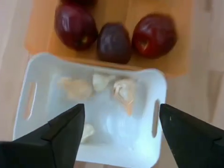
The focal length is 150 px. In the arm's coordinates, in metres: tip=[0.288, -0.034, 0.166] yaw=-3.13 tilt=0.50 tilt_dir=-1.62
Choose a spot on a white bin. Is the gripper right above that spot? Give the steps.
White bin: at (44, 70)
Going straight down, the gripper lands at: (112, 109)
Gap right in the picture ~ -0.107 m
Gap up in the picture ~ 0.060 m
Picture right, in the arm's axes = (cos(yaw), sin(yaw)) = (cos(-3.13), sin(-3.13)) = (-1.000, -0.012)
Picture up, in the arm's axes = (-sin(yaw), cos(yaw)) = (0.012, -1.000)
Move = gap right * picture right + gap up * picture up = -0.107 * (-1.000, -0.012) + 0.060 * (0.012, -1.000) = (0.108, -0.059) m
Target = tip + move = (0.288, -0.034) + (0.108, -0.059) = (0.396, -0.093) m
Length of the move = sqrt(0.108**2 + (-0.059)**2) = 0.123 m
Lined up (within 0.02 m)? 0.123 >= 0.02, so no
